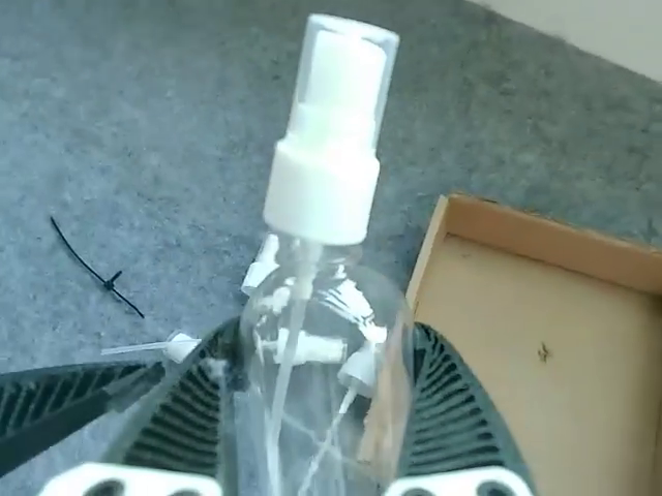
Given point x=628, y=359 and point x=196, y=116, return the one farther from the camera.
Point x=196, y=116

depth from camera for the cardboard box at x=538, y=311
Answer in centimeters.
28.0 centimeters

What's the distance from my viewpoint to point x=512, y=198? Answer in centimeters.
31.4 centimeters

How far is the cardboard box at x=538, y=311 away from point x=547, y=21? Answer in centimeters.
23.9 centimeters

20 centimeters — is point x=106, y=167 closer than that to the camera?
Nope

What's the spatial distance between point x=558, y=164 and point x=196, y=116? Answer in centimeters.
26.6 centimeters

Point x=558, y=164 is less than 60 centimeters from camera, true?
Yep

Given 68 centimeters, is point x=398, y=183 nearer the camera than that?
Yep

